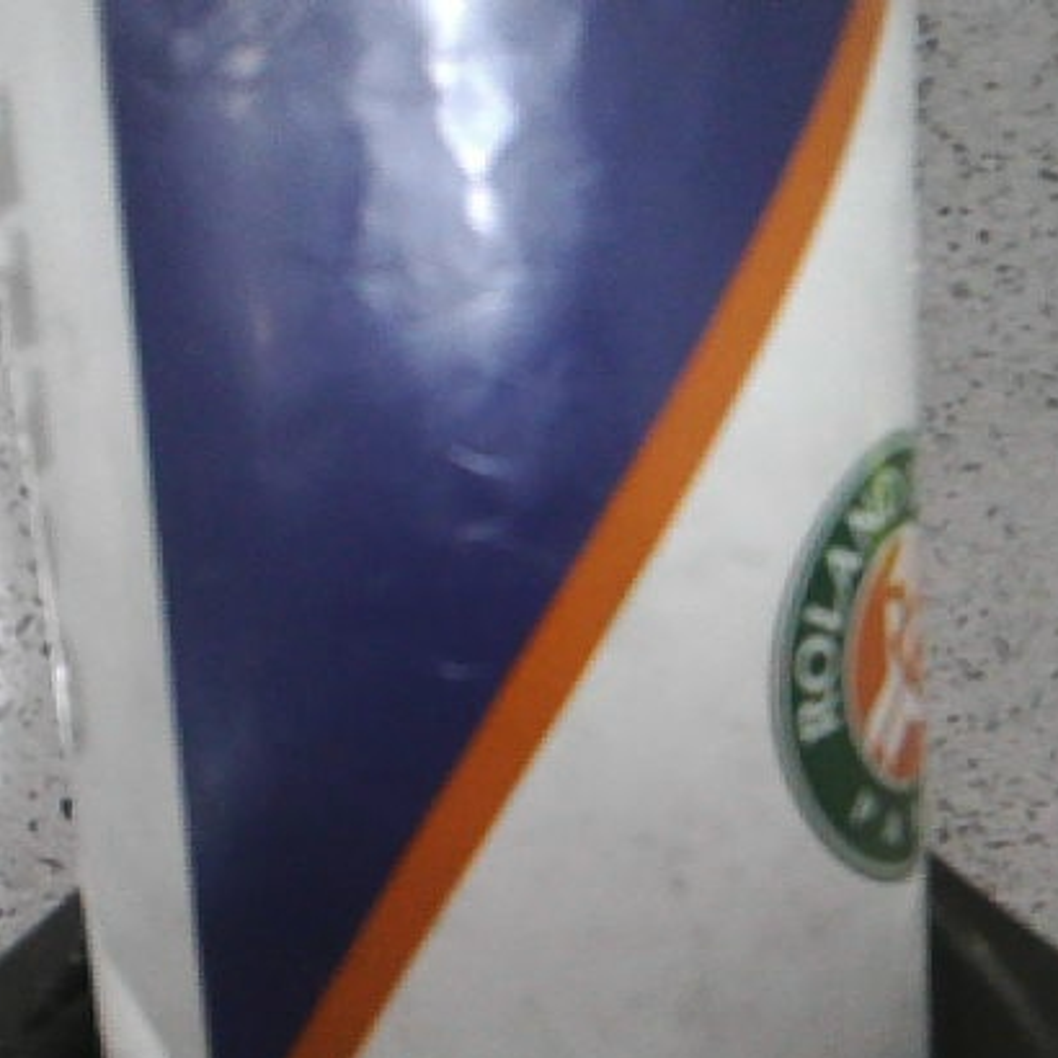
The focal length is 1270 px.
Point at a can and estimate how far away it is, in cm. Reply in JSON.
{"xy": [460, 336], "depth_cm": 6.5}
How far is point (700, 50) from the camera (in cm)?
6.4
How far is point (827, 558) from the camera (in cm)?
7.0
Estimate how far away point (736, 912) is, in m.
0.070
